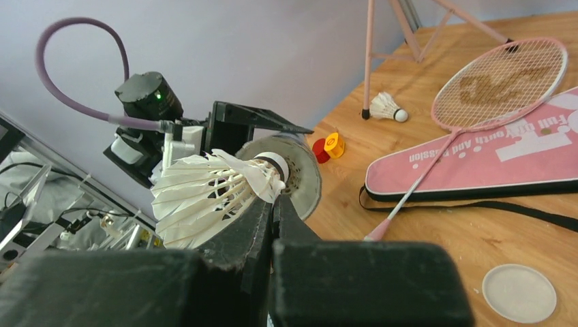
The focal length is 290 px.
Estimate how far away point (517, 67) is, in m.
0.532
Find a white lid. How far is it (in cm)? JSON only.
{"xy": [519, 291], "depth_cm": 33.0}
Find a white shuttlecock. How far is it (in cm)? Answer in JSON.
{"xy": [384, 108], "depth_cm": 67.2}
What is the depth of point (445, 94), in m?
0.607
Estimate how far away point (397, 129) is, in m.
0.657
